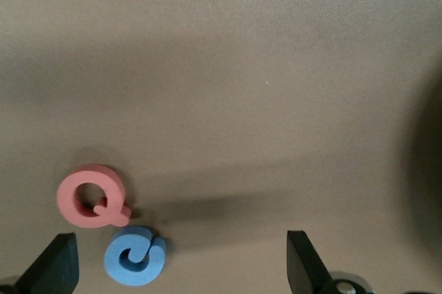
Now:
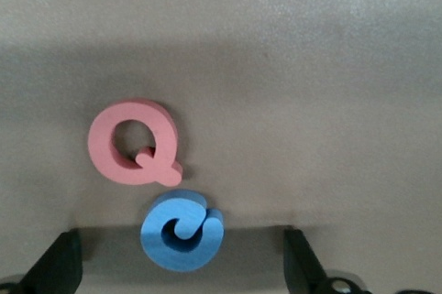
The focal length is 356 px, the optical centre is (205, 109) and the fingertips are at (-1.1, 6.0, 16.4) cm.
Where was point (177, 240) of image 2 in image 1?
[131, 264]
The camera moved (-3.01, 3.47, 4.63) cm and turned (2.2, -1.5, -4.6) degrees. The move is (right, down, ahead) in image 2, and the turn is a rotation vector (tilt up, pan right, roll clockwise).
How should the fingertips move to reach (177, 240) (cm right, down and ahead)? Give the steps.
Same point in image 1: (131, 264)
Lens distortion: small
Without the rotation = (131, 264) rotated by (-2.2, 1.5, 4.6) degrees = (127, 273)
Disparity in x = 127 - 177 = -50 px
Pixels from centre = 127 - 205 = -78 px
Depth = (focal length · move right - pixels from centre · move ahead) / disparity = (356 · (-3.01) - (-78) · 4.63) / (-50) = (-1071.56 - (-361.14)) / (-50) = -710.42 / (-50) = 14.2 cm
Right of the camera = (x - centre x) · depth / focal length = (177 - 205) · 14.2 / 356 = -1.1 cm
Down from the camera = (y - centre y) · depth / focal length = (240 - 109) · 14.2 / 356 = 5.2 cm
From the fingertips = (right, down, depth) - fingertips = (-1.1, 5.2, 14.2) - (-1.1, 6.0, 16.4) = (0.0, -0.8, -2.2) cm
Between the fingers? yes
